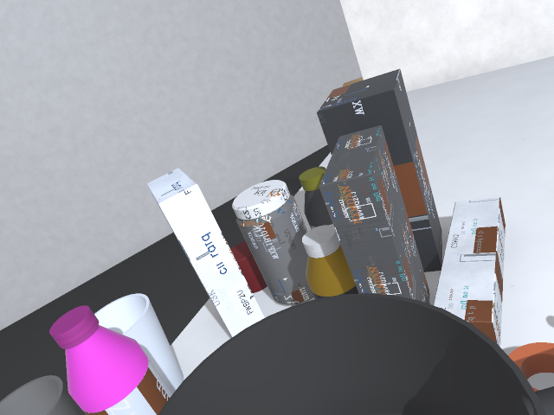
Operator: I want to know how far the bottle @ [107, 368] is from the camera.
Robot: 30.4 cm
Operator: is the camera less than 50 cm away from the box @ [474, 265]
Answer yes or no.
Robot: Yes
Operator: Is pixel [316, 288] or is the jar @ [275, 239] the farther one from the camera?
Robot: The jar @ [275, 239]
Operator: Let me know the depth of pixel [123, 379].
Robot: 30.7 cm
Operator: depth of pixel [503, 389]
Robot: 21.4 cm
Operator: How distant is the jar @ [275, 239] from the box @ [474, 265]?
Robot: 18.8 cm
